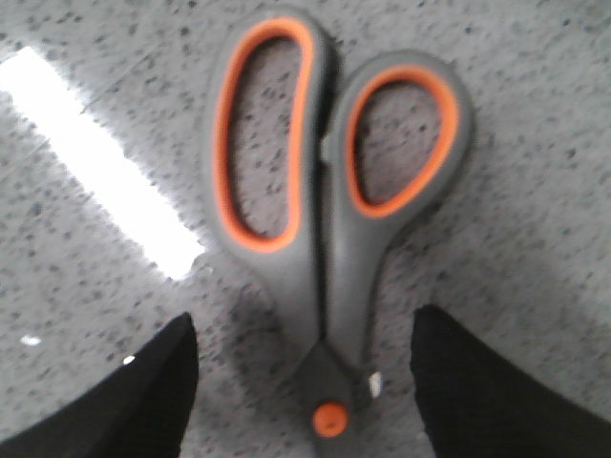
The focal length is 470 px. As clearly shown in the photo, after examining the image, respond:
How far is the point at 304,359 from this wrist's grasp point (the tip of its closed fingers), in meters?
0.027

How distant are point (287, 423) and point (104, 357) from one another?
0.201 feet

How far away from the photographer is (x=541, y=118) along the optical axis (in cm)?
14.9

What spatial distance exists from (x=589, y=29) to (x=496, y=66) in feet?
0.106

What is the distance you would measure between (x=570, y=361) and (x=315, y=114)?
0.115m

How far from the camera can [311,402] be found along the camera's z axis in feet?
0.474

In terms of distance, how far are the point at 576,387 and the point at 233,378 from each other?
11.2 cm

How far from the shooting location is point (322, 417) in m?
0.143

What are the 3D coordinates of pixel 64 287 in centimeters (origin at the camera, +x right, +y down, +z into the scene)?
(-7.5, 2.1, 14.5)

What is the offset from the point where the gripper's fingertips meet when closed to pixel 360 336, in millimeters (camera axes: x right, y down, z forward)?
(15, 3, 24)

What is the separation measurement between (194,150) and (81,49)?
0.044 meters

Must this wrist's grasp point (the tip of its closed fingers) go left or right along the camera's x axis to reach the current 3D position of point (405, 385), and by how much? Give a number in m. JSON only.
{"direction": "right", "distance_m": 0.030}

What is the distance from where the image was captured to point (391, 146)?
0.147 m

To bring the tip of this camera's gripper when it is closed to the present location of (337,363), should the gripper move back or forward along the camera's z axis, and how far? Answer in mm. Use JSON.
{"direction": "forward", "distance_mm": 26}

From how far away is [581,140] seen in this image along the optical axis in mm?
151

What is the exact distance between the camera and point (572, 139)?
15.0cm

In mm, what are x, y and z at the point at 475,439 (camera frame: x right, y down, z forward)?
(28, 37, 80)

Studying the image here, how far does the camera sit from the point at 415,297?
0.494 feet

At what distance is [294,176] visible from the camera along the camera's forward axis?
136 millimetres

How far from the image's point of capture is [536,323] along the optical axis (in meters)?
0.153

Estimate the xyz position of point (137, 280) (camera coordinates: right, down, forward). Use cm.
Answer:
(-5.3, 1.9, 14.6)

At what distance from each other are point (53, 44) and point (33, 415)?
0.114m
